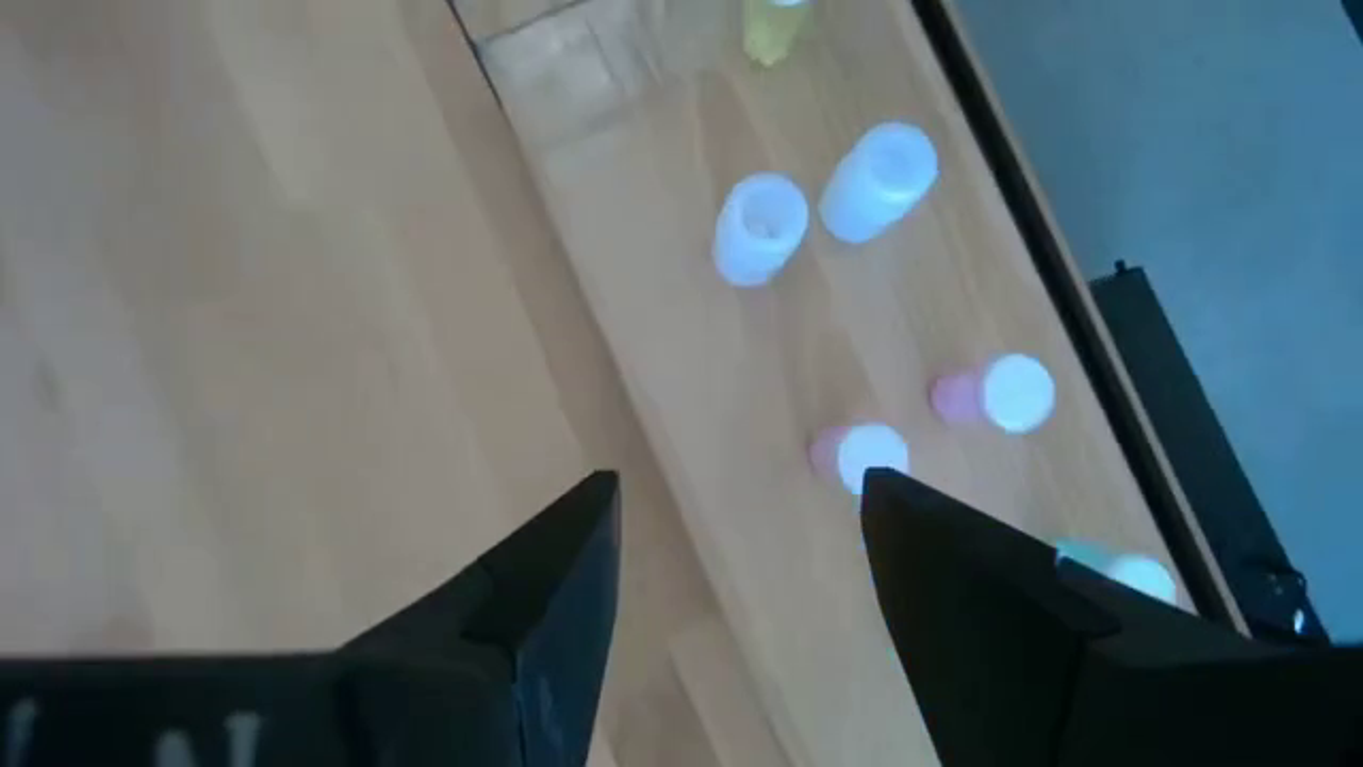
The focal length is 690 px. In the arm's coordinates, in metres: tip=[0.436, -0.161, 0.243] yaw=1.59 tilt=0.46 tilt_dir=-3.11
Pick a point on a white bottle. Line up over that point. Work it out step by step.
White bottle: at (882, 180)
Spot straight below the gripper: (707, 464)
Error right in the image ≈ 0.063 m
Error up in the image ≈ 0.106 m
Image right, in the arm's axes = (cos(yaw), sin(yaw)) = (cos(1.59), sin(1.59)) = (-0.019, 1.000)
Image up, in the arm's axes = (-sin(yaw), cos(yaw)) = (-1.000, -0.019)
Move = error right * image right + error up * image up = 0.063 * (-0.019, 1.000) + 0.106 * (-1.000, -0.019) = (-0.107, 0.061) m
New position = tip + move = (0.436, -0.161) + (-0.107, 0.061) = (0.329, -0.100) m
Length of the move = sqrt((-0.107)^2 + 0.061^2) = 0.123 m
Already lined up (within 0.02 m)? 0.123 >= 0.02, so no
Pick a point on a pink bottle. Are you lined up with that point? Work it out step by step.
Pink bottle: at (1002, 393)
Spot straight below the gripper: (707, 464)
Error right in the image ≈ 0.103 m
Error up in the image ≈ 0.027 m
Image right, in the arm's axes = (cos(yaw), sin(yaw)) = (cos(1.59), sin(1.59)) = (-0.019, 1.000)
Image up, in the arm's axes = (-sin(yaw), cos(yaw)) = (-1.000, -0.019)
Move = error right * image right + error up * image up = 0.103 * (-0.019, 1.000) + 0.027 * (-1.000, -0.019) = (-0.029, 0.102) m
New position = tip + move = (0.436, -0.161) + (-0.029, 0.102) = (0.407, -0.059) m
Length of the move = sqrt((-0.029)^2 + 0.102^2) = 0.106 m
Lined up (within 0.02 m)? 0.106 >= 0.02, so no
